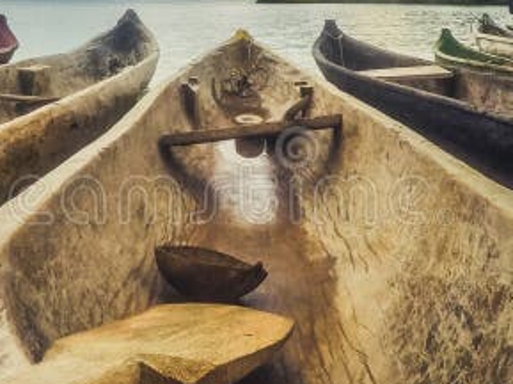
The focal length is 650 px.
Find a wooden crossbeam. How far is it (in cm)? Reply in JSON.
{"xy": [249, 130], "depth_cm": 181.4}
